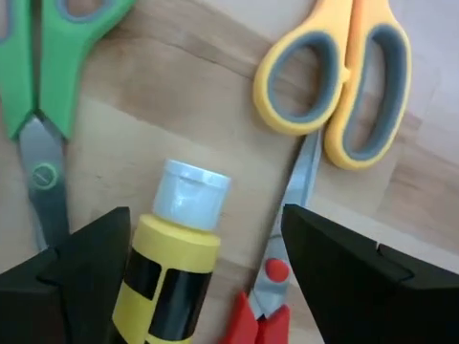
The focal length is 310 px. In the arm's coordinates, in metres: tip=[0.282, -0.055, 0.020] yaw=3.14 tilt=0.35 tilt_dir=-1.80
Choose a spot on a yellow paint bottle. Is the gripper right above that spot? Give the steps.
Yellow paint bottle: at (171, 263)
Where the gripper would land: (209, 218)
Offset right in the image ≈ -0.015 m
Offset up in the image ≈ -0.015 m
Image right, in the arm's axes = (cos(yaw), sin(yaw)) = (cos(3.14), sin(3.14)) = (-1.000, 0.002)
Image up, in the arm's axes = (-sin(yaw), cos(yaw)) = (-0.002, -1.000)
Move = offset right × image right + offset up × image up = -0.015 × (-1.000, 0.002) + (-0.015) × (-0.002, -1.000) = (0.015, 0.015) m
Target = tip + move = (0.282, -0.055) + (0.015, 0.015) = (0.297, -0.040) m
Length of the move = √(0.015² + 0.015²) = 0.021 m
Lined up (within 0.02 m)? 0.021 ≥ 0.02, so no
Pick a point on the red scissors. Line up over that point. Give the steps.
Red scissors: at (257, 306)
Where the gripper would land: (209, 218)
Offset right in the image ≈ 0.027 m
Offset up in the image ≈ -0.046 m
Image right, in the arm's axes = (cos(yaw), sin(yaw)) = (cos(3.14), sin(3.14)) = (-1.000, 0.002)
Image up, in the arm's axes = (-sin(yaw), cos(yaw)) = (-0.002, -1.000)
Move = offset right × image right + offset up × image up = 0.027 × (-1.000, 0.002) + (-0.046) × (-0.002, -1.000) = (-0.027, 0.046) m
Target = tip + move = (0.282, -0.055) + (-0.027, 0.046) = (0.255, -0.009) m
Length of the move = √((-0.027)² + 0.046²) = 0.053 m
Lined up to begin with (within 0.02 m)? 0.053 ≥ 0.02, so no
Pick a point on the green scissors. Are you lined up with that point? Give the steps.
Green scissors: at (57, 84)
Where the gripper would land: (209, 218)
Offset right in the image ≈ -0.059 m
Offset up in the image ≈ 0.052 m
Image right, in the arm's axes = (cos(yaw), sin(yaw)) = (cos(3.14), sin(3.14)) = (-1.000, 0.002)
Image up, in the arm's axes = (-sin(yaw), cos(yaw)) = (-0.002, -1.000)
Move = offset right × image right + offset up × image up = -0.059 × (-1.000, 0.002) + 0.052 × (-0.002, -1.000) = (0.059, -0.052) m
Target = tip + move = (0.282, -0.055) + (0.059, -0.052) = (0.341, -0.107) m
Length of the move = √(0.059² + (-0.052)²) = 0.079 m
Lined up (within 0.02 m)? 0.079 ≥ 0.02, so no
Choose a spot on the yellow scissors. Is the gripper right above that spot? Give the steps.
Yellow scissors: at (338, 86)
Where the gripper would land: (209, 218)
Offset right in the image ≈ 0.059 m
Offset up in the image ≈ 0.055 m
Image right, in the arm's axes = (cos(yaw), sin(yaw)) = (cos(3.14), sin(3.14)) = (-1.000, 0.002)
Image up, in the arm's axes = (-sin(yaw), cos(yaw)) = (-0.002, -1.000)
Move = offset right × image right + offset up × image up = 0.059 × (-1.000, 0.002) + 0.055 × (-0.002, -1.000) = (-0.059, -0.055) m
Target = tip + move = (0.282, -0.055) + (-0.059, -0.055) = (0.223, -0.110) m
Length of the move = √((-0.059)² + (-0.055)²) = 0.081 m
Lined up (within 0.02 m)? 0.081 ≥ 0.02, so no
